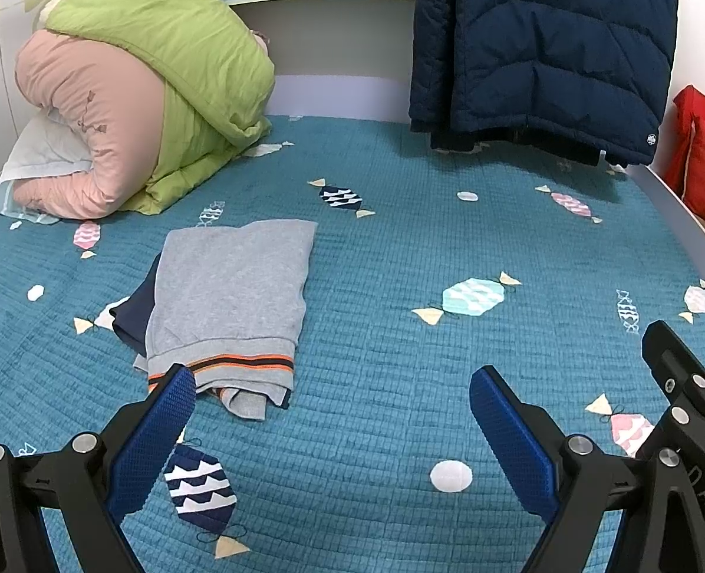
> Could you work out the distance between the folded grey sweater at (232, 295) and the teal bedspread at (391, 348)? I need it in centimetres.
20.2
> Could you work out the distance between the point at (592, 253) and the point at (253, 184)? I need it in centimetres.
68.8
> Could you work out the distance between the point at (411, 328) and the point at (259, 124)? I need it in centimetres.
62.3
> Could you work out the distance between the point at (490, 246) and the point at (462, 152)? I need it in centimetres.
38.2
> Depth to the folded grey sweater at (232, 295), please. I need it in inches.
16.7
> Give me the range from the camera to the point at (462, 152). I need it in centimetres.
84.4
